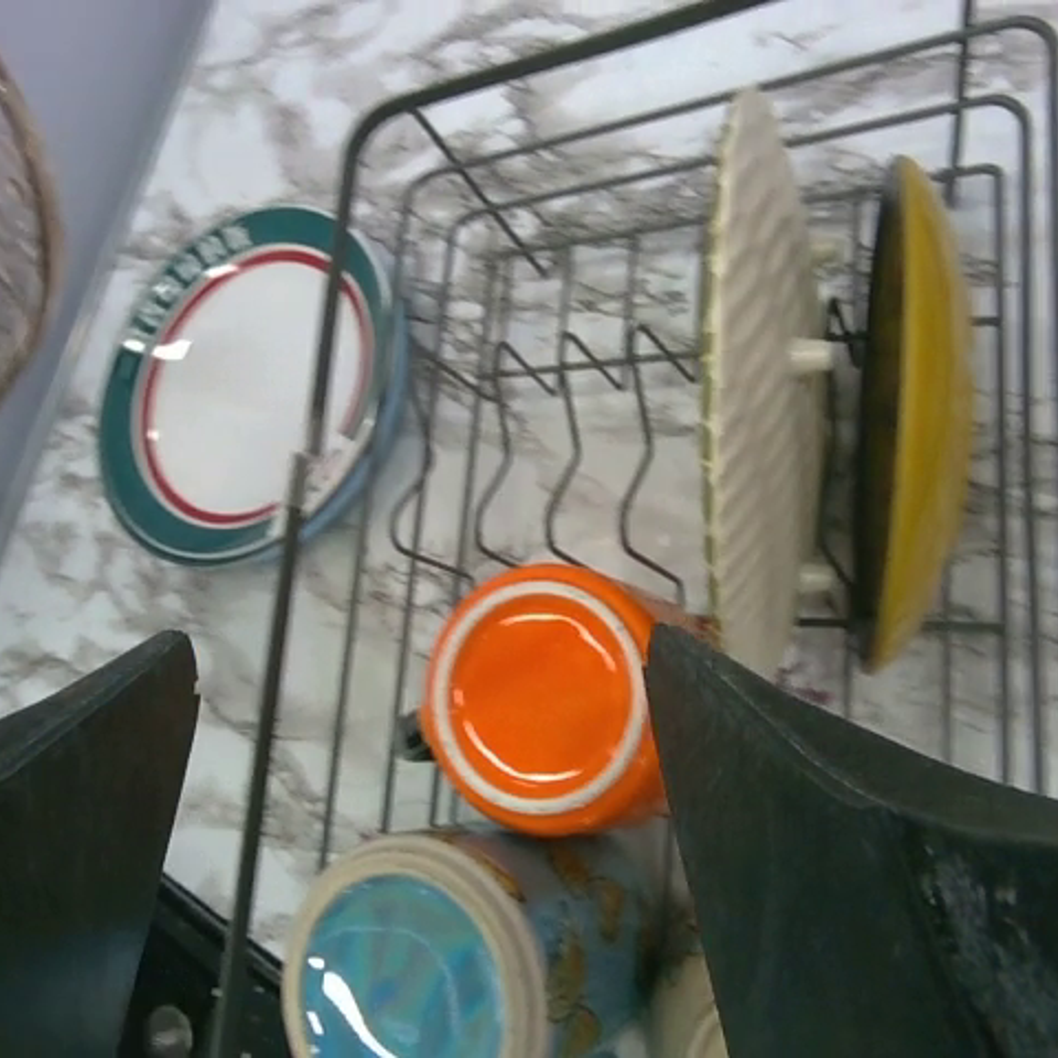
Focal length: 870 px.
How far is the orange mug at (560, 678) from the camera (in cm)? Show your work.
True size ≈ 8.0 cm
Opposite edges: (526, 832), (585, 570)
Apparent size = √((585 − 526)² + (832 − 570)²) = 269 px
Depth = focal length × true size ÷ apparent size = 870 × 8.0 ÷ 269 = 25.9 cm
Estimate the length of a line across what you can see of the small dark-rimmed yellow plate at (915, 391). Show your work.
True size ≈ 12.0 cm
Opposite edges: (898, 653), (933, 185)
Apparent size = √((933 − 898)² + (653 − 185)²) = 469 px
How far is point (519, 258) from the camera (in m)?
0.436
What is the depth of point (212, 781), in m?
0.463
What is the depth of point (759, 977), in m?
0.092
